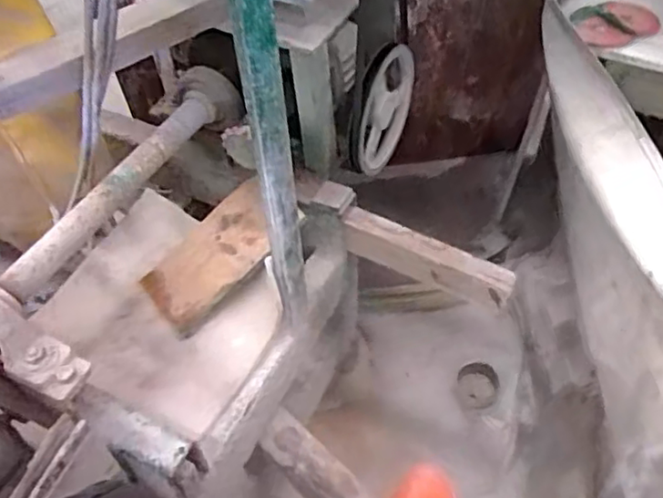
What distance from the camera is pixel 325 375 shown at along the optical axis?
4.022 ft

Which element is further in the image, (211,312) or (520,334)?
(520,334)

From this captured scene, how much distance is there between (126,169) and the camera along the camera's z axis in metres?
0.820

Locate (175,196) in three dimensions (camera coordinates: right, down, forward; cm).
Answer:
(-27.5, -9.4, 112.3)

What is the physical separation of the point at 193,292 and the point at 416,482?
402mm

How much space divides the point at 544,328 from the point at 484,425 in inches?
8.94

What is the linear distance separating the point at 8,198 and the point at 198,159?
0.315 metres

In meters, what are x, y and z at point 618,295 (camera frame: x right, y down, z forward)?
(0.396, 0.064, 0.863)

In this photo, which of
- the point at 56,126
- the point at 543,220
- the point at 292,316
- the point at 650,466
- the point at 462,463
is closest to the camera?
the point at 650,466

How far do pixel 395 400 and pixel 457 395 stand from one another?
0.419 feet

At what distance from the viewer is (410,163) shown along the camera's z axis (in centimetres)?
173.1

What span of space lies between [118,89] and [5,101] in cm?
65.2

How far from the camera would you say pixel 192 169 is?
1.048 meters

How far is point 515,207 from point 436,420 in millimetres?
564

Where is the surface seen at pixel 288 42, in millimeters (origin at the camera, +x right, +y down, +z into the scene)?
(-57, -273, 818)

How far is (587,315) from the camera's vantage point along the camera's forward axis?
0.981 meters

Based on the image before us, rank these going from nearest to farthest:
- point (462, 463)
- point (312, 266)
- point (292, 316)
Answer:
point (292, 316)
point (312, 266)
point (462, 463)

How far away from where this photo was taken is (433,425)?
50.58 inches

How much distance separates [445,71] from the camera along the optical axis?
4.889 feet

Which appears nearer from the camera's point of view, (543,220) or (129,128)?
(129,128)

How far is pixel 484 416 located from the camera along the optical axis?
1272 mm

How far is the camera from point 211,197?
108.9 cm

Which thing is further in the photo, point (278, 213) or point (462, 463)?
point (462, 463)
